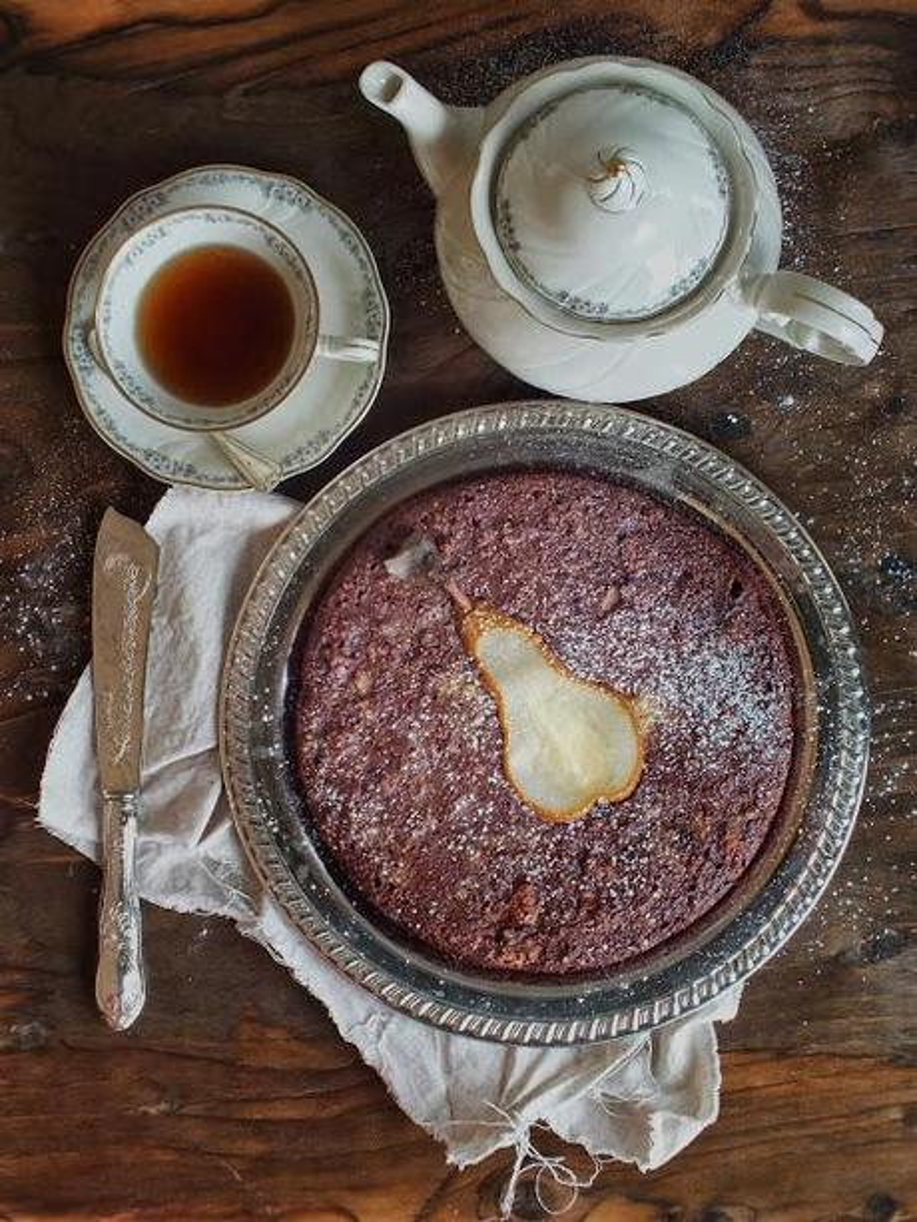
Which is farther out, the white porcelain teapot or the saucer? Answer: The saucer
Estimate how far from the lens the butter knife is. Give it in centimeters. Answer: Around 112.7 cm
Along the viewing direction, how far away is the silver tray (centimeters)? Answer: Around 114.9 cm
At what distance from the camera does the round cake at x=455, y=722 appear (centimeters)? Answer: Around 113.7 cm
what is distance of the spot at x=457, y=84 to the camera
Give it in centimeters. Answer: Around 113.4 cm
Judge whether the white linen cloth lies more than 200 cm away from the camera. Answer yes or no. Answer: No
